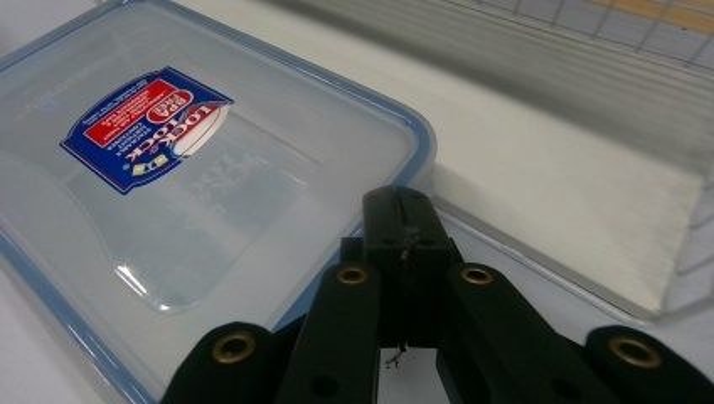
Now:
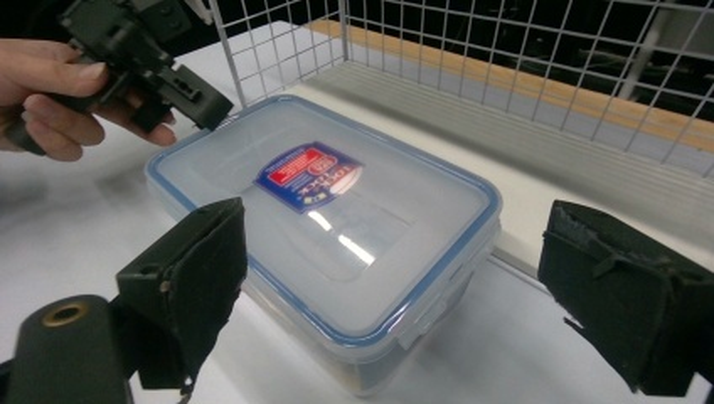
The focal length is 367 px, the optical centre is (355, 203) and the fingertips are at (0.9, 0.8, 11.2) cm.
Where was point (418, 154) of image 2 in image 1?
[319, 75]
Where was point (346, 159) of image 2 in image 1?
[206, 93]
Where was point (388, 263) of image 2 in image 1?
[253, 271]
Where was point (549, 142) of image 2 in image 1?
[498, 32]
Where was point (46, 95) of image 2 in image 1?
out of view
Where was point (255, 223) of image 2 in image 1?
[55, 212]
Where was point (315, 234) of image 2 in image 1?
[142, 228]
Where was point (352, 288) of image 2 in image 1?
[195, 318]
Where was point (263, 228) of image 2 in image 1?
[66, 220]
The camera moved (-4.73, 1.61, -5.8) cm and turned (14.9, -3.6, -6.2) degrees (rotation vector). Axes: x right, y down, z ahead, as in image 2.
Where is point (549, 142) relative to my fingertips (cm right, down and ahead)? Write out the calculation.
Same point in image 1: (498, 32)
Lens distortion: small
With the camera's turn undone = (498, 32) rotated by (-14.9, 3.6, 6.2) degrees = (525, 151)
Shift in x = 525 - 549 = -24 px
Pixels from centre = 525 - 355 = 170 px
Depth = (focal length * move right - pixels from centre * move ahead) / shift = (367 * (-4.73) - 170 * (-5.8)) / (-24) = (-1735.91 - (-986)) / (-24) = -749.91 / (-24) = 31.2 cm
Right of the camera: about 16.7 cm
Down from the camera: about -5.3 cm
From the fingertips = (right, down, depth) - fingertips = (16.7, -5.3, 31.2) - (0.9, 0.8, 11.2) = (15.8, -6.1, 20.0) cm
Is that point where the fingertips would close? no
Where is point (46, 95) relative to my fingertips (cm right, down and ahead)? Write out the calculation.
Same point in image 1: out of view, so can't triangulate
Depth: about 23.7 cm
Right of the camera: about -20.2 cm
Down from the camera: about -7.1 cm
From the fingertips = (right, down, depth) - fingertips = (-20.2, -7.1, 23.7) - (0.9, 0.8, 11.2) = (-21.1, -7.9, 12.5) cm
Is that point where the fingertips would close? no
